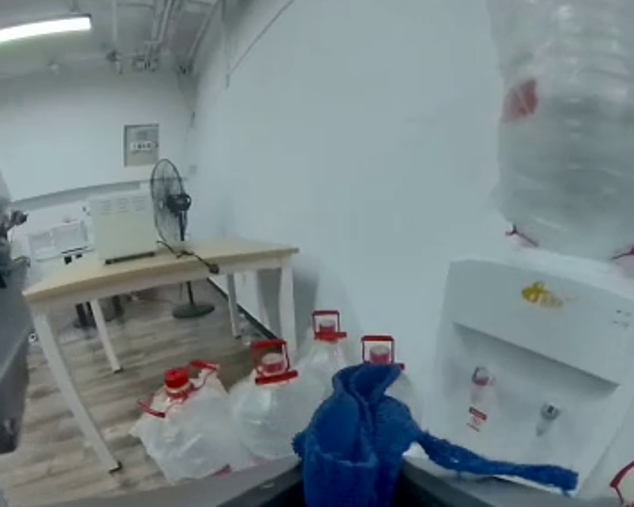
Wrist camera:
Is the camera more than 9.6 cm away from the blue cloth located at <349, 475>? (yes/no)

no

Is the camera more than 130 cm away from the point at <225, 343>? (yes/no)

yes

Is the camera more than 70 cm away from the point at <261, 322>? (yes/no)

yes

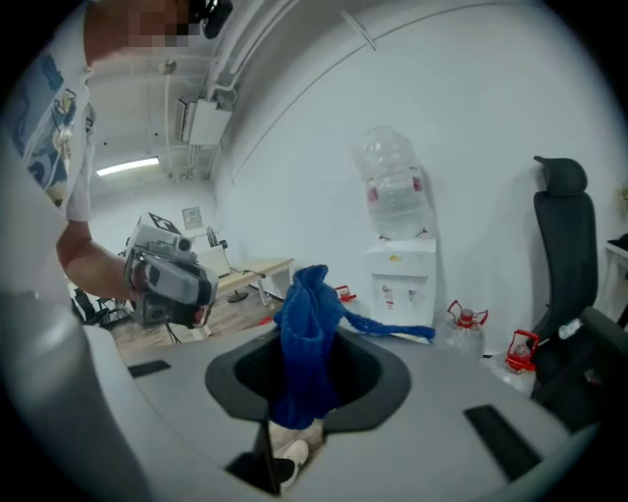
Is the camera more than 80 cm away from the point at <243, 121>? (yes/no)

yes

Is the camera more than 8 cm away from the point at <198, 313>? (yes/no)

yes

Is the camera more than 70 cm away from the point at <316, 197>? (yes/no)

yes

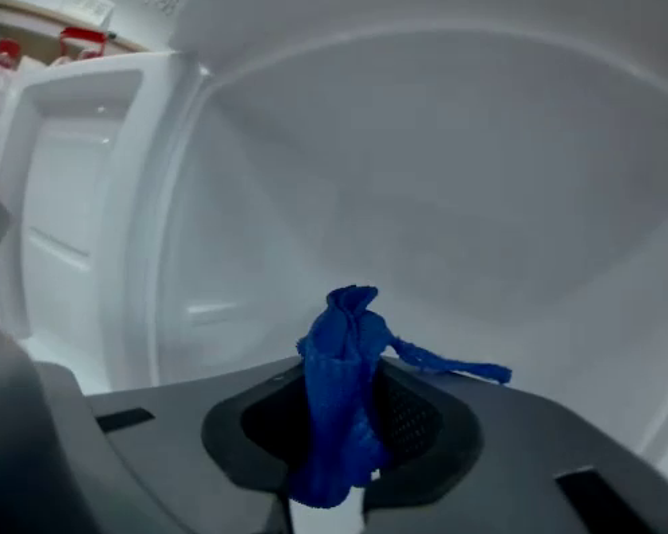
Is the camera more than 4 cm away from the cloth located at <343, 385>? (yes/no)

yes

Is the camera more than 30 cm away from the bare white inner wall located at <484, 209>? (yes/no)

no

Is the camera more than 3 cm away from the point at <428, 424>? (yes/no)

yes

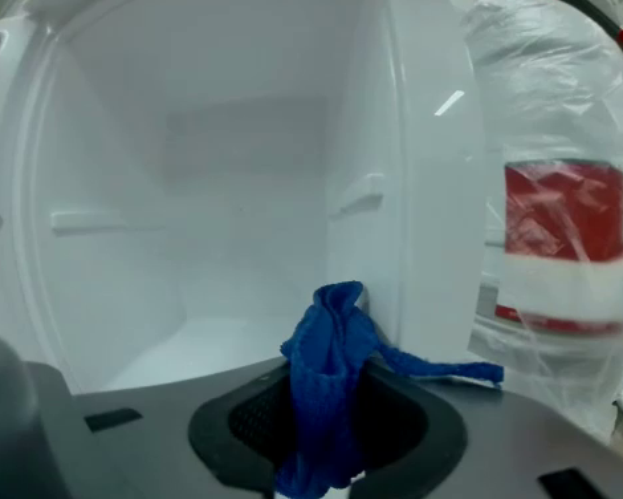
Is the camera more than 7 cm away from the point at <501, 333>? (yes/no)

yes

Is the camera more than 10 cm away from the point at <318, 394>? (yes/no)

no

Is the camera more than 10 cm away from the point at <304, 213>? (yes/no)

yes

